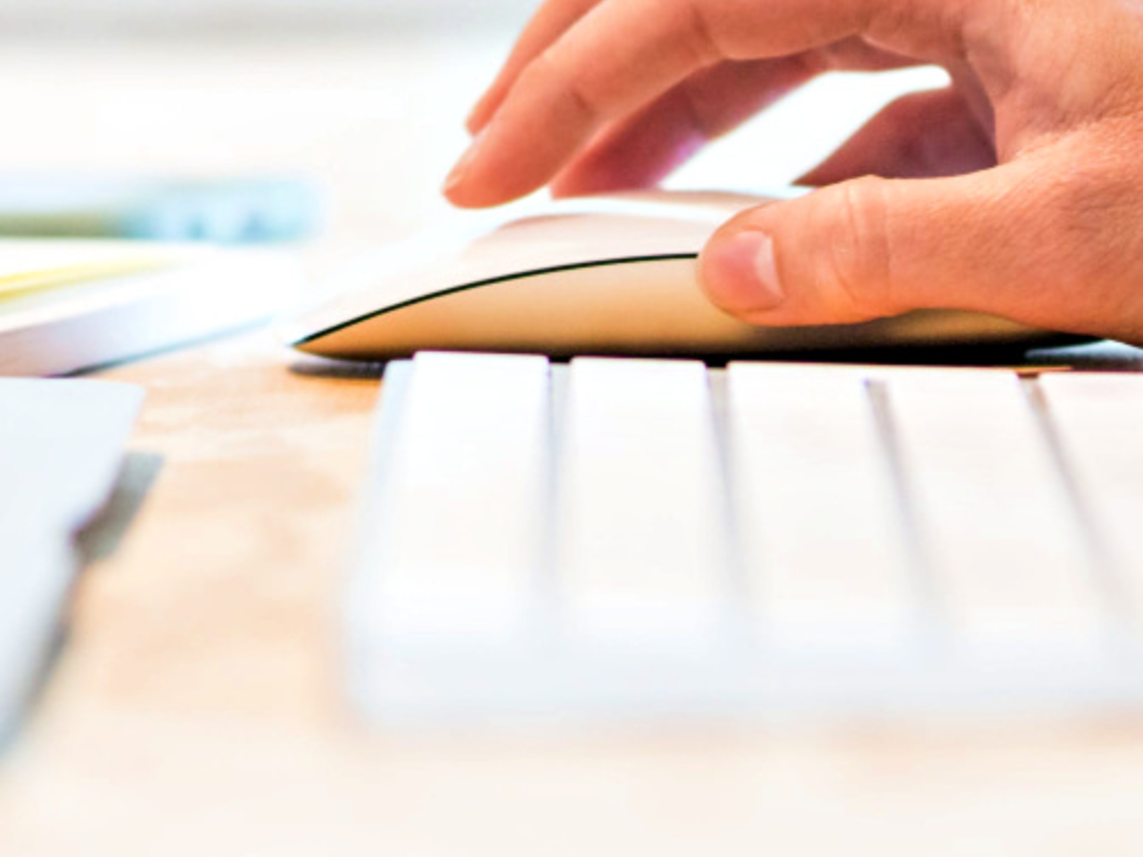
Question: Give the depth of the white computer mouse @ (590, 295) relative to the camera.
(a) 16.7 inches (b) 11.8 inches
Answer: a

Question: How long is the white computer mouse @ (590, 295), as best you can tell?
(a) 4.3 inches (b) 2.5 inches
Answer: a

